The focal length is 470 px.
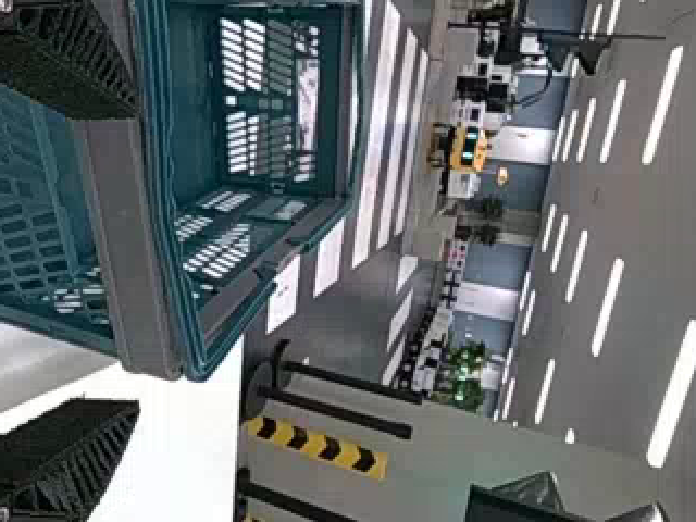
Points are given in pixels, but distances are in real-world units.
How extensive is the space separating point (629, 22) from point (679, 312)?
5.535 metres

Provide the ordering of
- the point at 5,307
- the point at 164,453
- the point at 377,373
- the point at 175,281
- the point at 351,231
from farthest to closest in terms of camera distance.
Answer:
1. the point at 377,373
2. the point at 351,231
3. the point at 164,453
4. the point at 5,307
5. the point at 175,281

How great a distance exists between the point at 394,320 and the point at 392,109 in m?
3.672

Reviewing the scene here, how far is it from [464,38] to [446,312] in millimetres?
7704

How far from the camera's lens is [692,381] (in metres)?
3.567

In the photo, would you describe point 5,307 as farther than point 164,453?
No

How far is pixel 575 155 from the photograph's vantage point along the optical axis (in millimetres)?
10121

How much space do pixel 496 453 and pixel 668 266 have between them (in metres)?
2.894

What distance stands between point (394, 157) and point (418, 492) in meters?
3.464

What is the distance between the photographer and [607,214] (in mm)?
6845

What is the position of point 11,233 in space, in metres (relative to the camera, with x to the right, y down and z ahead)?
(-0.188, -0.015, 0.250)

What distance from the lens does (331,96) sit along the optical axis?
0.447 m

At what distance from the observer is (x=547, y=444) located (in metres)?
2.838

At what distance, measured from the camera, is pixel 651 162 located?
214.25 inches

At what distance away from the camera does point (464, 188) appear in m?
8.928

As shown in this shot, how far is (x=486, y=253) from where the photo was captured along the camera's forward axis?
13621mm

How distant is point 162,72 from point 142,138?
28 mm

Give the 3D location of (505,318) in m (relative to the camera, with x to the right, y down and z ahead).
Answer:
(4.429, 1.634, 13.653)

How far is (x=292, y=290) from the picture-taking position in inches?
114.32

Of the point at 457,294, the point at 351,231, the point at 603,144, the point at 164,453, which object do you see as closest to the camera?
the point at 164,453

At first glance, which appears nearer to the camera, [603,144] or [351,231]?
[351,231]

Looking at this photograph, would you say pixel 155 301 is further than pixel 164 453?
No

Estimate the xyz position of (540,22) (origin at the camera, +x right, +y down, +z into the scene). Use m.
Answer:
(4.405, -5.493, 11.052)
